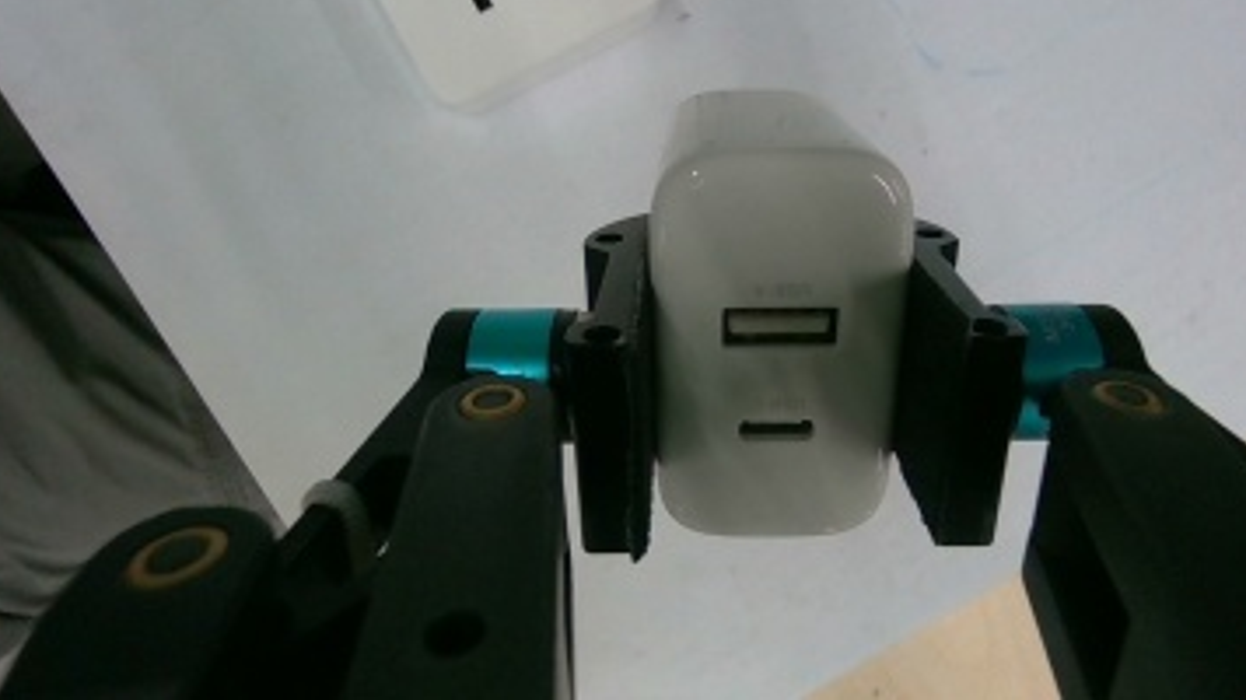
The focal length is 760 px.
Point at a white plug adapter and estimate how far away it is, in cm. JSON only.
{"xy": [778, 222], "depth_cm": 9.2}
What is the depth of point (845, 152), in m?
0.091
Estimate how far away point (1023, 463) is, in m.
0.318
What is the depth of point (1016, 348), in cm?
8.2
